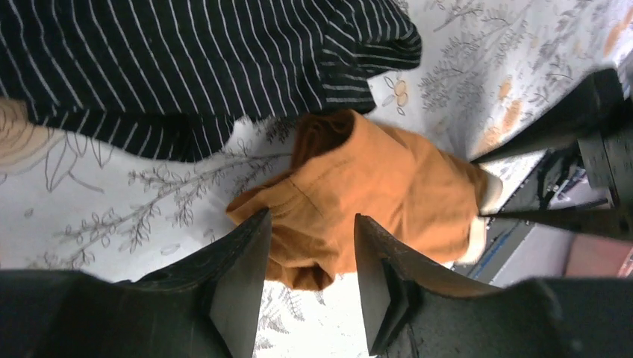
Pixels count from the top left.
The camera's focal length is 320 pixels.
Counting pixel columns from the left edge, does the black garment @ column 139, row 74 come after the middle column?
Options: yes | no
no
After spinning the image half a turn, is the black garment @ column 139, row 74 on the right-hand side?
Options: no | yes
yes
